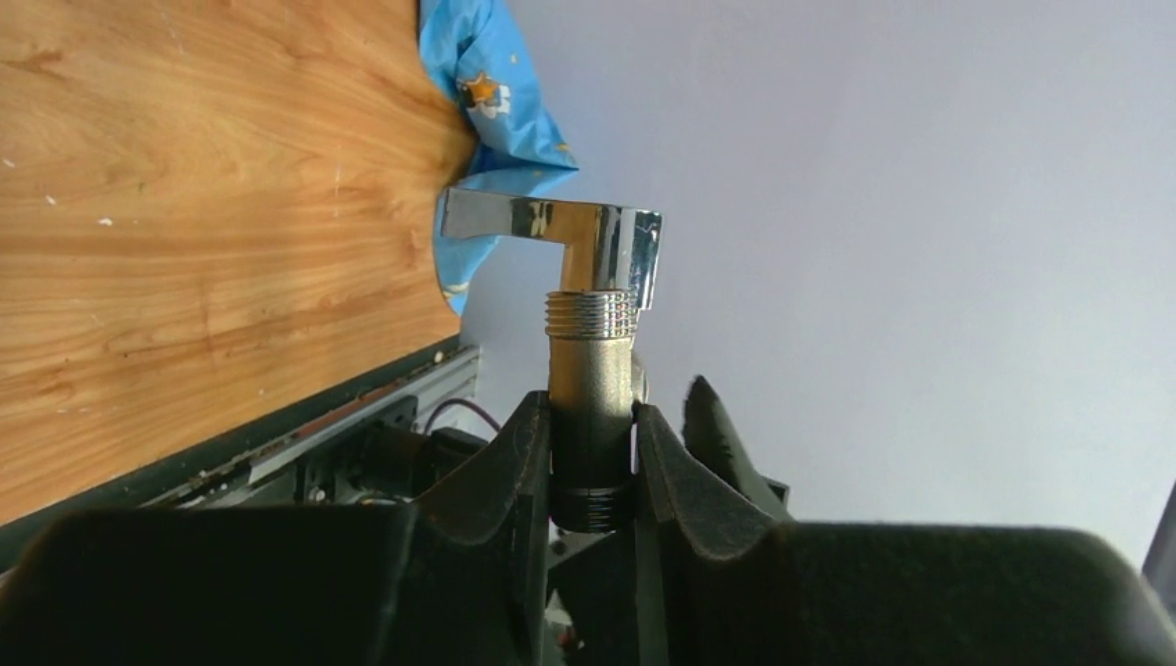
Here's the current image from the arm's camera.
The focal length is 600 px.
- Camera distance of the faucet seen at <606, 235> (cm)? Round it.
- around 13 centimeters
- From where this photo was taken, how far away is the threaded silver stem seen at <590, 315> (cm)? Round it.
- around 12 centimeters
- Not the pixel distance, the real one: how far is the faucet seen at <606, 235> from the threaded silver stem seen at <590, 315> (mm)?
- around 18 millimeters
